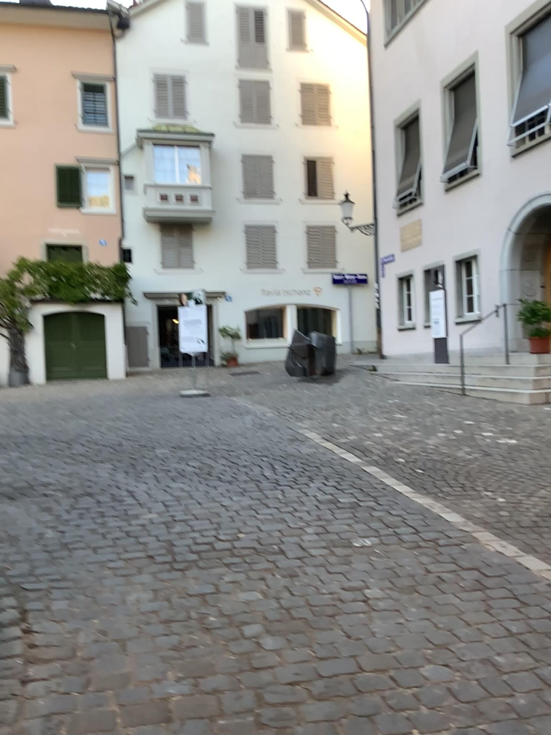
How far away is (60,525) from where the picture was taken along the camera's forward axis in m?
4.18

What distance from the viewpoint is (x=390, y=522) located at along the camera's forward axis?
4188 millimetres

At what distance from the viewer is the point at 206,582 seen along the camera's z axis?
10.5ft

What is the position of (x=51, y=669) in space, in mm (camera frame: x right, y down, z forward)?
(-860, 1195, 2357)

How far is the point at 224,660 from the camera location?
243 centimetres

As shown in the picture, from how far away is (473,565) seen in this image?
11.3 ft

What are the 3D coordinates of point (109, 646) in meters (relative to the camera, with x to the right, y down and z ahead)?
(-0.69, 1.19, 2.54)

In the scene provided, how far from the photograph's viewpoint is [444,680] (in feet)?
7.56

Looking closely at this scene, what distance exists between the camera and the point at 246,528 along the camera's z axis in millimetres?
4074

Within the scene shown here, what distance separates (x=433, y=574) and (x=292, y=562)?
30.5 inches

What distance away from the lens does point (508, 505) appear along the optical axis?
14.9 ft

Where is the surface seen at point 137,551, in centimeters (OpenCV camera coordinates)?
(-82, 115, 366)

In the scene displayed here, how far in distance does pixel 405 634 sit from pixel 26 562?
217 cm

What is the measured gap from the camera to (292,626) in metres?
2.71
